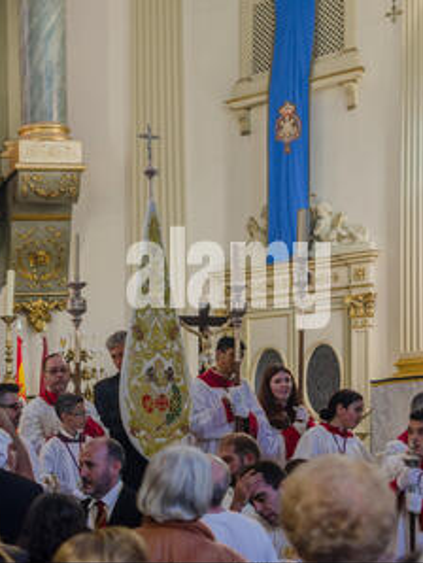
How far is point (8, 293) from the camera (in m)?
9.875
